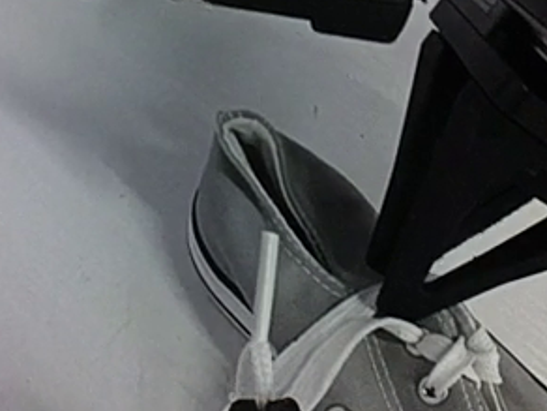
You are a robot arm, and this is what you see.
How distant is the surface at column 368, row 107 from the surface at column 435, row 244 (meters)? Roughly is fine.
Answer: 0.14
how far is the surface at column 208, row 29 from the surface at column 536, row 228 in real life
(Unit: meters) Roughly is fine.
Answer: 0.20
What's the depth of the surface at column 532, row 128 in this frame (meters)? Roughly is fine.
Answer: 0.14
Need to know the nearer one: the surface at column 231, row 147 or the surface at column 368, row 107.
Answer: surface at column 231, row 147
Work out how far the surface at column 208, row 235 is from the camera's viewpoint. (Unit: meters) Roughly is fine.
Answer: 0.22
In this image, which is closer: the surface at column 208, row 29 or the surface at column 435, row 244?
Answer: surface at column 435, row 244
